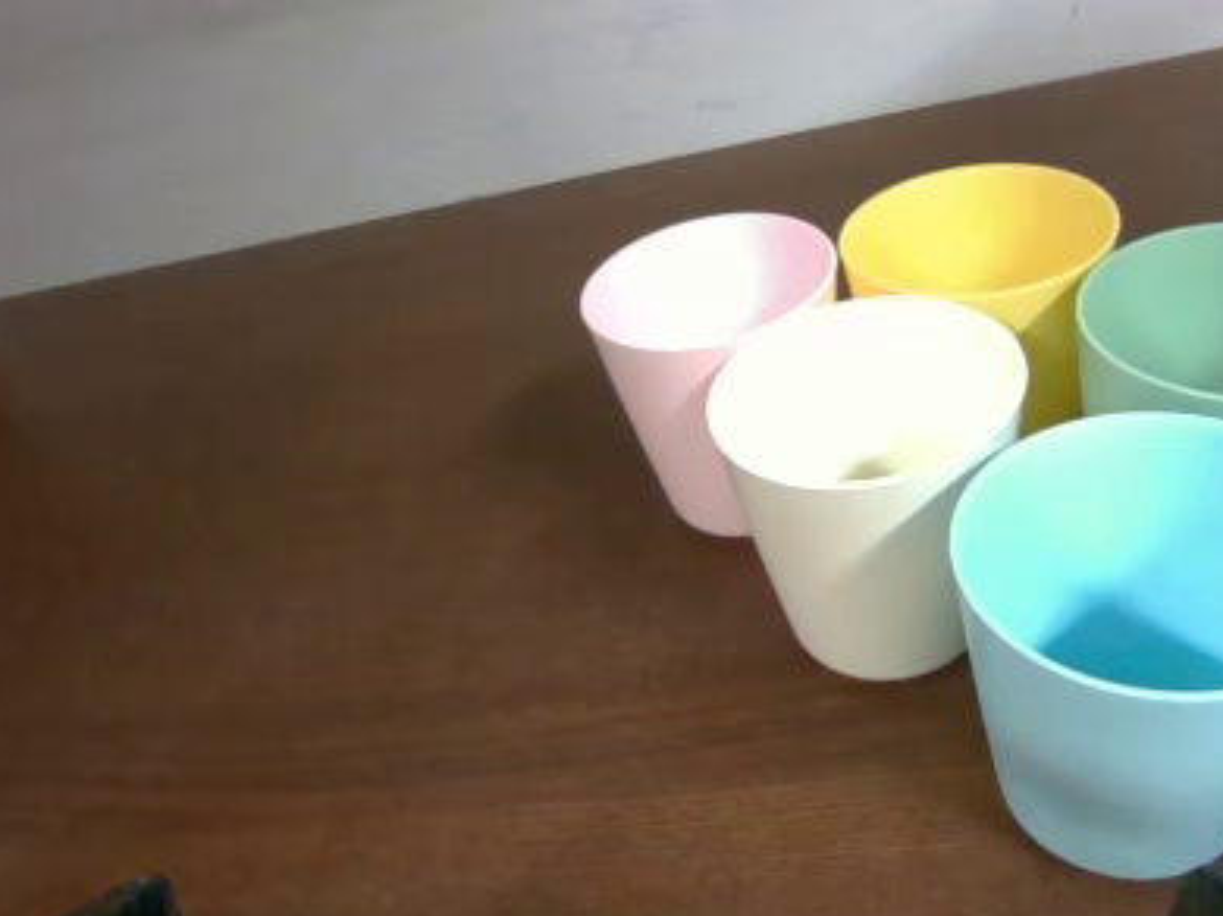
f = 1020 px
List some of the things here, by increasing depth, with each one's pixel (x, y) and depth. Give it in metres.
- white cup: [851, 434]; 0.297 m
- yellow cup: [1014, 243]; 0.317 m
- pink cup: [669, 308]; 0.338 m

